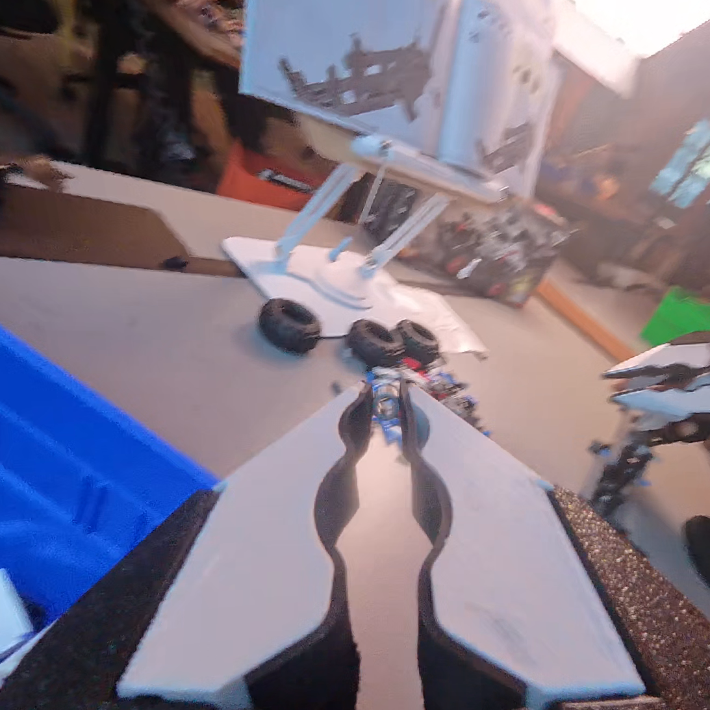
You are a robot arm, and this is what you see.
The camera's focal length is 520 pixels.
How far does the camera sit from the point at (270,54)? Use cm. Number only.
38.5
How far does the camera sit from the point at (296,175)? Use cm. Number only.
247.8
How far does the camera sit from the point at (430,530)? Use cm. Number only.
10.1
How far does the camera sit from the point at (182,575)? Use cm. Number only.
7.7
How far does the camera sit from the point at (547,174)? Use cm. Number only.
104.8
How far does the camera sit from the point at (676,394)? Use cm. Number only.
42.4
